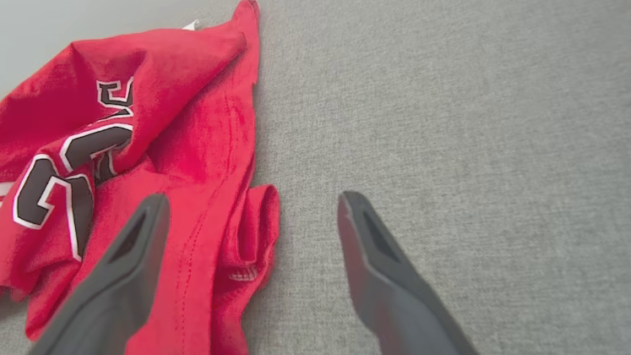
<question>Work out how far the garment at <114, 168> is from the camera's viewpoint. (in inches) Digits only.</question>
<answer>8.6</answer>
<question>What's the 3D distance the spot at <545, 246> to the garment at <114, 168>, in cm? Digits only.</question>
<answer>19.7</answer>
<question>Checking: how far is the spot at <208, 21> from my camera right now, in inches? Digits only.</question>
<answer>13.0</answer>
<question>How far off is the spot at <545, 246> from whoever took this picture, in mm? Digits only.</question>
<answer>146</answer>
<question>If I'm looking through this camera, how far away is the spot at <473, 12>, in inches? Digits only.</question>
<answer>8.5</answer>
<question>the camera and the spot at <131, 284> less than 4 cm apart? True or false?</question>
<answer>False.</answer>
